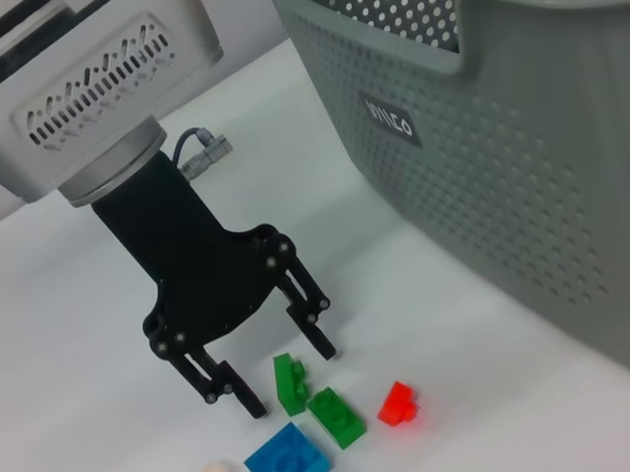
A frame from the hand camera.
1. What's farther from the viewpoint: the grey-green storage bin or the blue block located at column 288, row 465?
The blue block lies farther out.
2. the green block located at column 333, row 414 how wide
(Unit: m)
0.015 metres or so.
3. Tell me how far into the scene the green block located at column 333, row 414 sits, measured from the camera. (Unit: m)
It's roughly 0.378 metres from the lens.
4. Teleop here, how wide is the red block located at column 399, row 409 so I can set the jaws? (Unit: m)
I'd put it at 0.014 metres.
